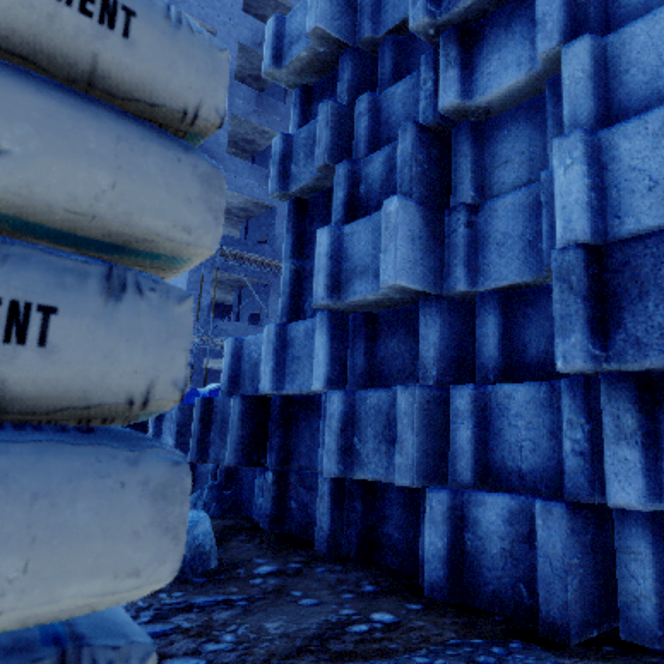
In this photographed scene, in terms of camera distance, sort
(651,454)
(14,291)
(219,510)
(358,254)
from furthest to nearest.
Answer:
1. (219,510)
2. (358,254)
3. (651,454)
4. (14,291)

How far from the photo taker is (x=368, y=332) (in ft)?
8.51

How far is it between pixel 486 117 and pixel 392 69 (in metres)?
0.81

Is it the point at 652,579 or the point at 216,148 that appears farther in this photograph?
the point at 216,148

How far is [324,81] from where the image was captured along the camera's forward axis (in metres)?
3.25

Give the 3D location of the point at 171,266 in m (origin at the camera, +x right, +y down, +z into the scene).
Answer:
(-0.21, -0.09, 0.78)

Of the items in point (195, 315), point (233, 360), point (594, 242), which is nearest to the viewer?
point (594, 242)

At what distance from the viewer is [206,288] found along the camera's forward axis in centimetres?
2539

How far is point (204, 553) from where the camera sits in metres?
2.28

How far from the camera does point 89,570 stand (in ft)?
1.94

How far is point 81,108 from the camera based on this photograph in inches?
26.6

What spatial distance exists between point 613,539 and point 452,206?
1.38 meters

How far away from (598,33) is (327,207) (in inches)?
62.5

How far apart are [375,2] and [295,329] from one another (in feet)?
6.03

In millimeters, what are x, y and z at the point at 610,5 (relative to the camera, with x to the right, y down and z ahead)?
(1004, -1178, 1805)

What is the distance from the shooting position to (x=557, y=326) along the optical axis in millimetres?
1565

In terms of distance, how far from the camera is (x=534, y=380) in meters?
1.97

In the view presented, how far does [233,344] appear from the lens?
3.52 m

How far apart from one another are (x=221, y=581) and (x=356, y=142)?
6.70 ft

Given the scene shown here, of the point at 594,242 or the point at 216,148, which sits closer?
the point at 594,242

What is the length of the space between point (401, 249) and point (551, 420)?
0.86 metres

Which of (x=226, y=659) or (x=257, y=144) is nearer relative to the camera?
(x=226, y=659)

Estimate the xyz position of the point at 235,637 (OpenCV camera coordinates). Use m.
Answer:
(-0.25, 0.83, 1.59)
